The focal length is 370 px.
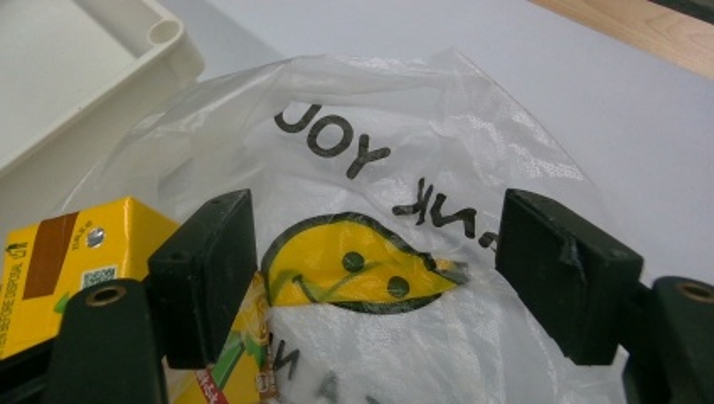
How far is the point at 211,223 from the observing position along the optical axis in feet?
0.265

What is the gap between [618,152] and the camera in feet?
0.674

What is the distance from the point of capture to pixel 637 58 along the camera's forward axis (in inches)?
9.01

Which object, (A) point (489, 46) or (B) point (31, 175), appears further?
(A) point (489, 46)

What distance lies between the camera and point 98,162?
0.564ft

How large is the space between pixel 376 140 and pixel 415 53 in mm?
86

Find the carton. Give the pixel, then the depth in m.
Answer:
(58, 260), 0.102 m

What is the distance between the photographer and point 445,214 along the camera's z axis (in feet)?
0.612

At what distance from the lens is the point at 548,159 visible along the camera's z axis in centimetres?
15.6

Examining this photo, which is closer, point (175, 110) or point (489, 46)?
point (175, 110)

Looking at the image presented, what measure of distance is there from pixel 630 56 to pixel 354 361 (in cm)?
25.0

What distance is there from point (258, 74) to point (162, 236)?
77mm

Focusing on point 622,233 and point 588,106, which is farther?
point 588,106

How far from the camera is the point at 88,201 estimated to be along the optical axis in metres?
0.167

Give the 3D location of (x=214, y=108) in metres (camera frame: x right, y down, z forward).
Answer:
(-0.057, -0.039, 0.149)

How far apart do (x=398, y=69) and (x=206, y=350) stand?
0.140 metres

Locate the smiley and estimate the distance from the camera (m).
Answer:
(376, 278), 0.193 m

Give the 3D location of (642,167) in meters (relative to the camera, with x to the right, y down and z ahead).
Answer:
(0.158, -0.020, 0.200)

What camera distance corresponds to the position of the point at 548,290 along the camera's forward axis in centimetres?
8.2
